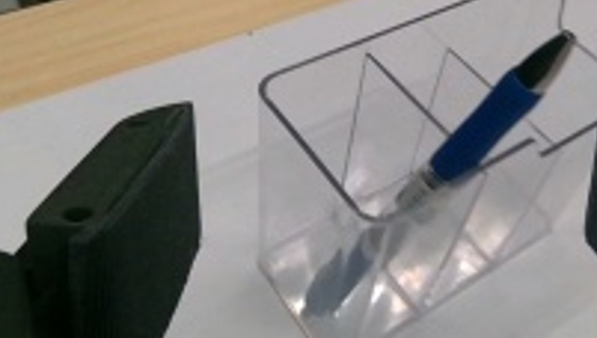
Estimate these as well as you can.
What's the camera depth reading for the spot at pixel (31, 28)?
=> 392 mm
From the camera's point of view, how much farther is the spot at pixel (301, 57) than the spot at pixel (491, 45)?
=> 107 mm
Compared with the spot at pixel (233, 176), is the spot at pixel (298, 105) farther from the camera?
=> No
